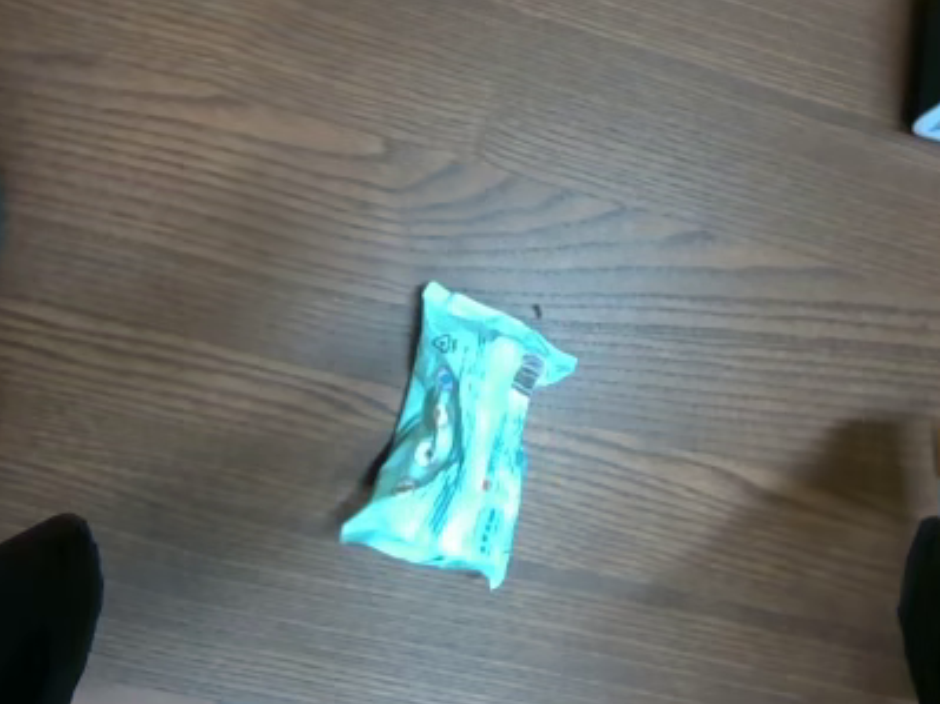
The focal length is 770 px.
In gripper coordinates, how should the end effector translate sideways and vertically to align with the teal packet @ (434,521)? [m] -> left 0.025 metres and down 0.176 metres
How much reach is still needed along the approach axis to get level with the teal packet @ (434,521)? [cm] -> 19.5 centimetres
